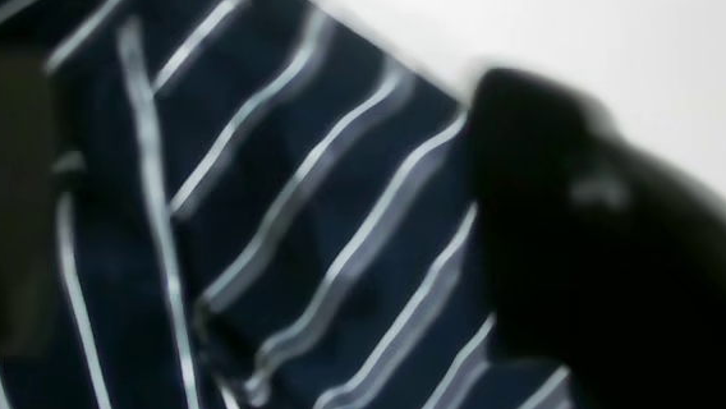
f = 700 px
between the point at (445, 331) and the point at (302, 387) which is further from camera
Answer: The point at (445, 331)
Depth to the point at (194, 96), please. [centimeters]
Answer: 16.7 cm
How far are the point at (293, 269) and the point at (453, 303) from each other in centimeters?
Answer: 6.3 cm
Seen from the camera, which is farther off, the point at (293, 269) or the point at (453, 303)?
Answer: The point at (453, 303)
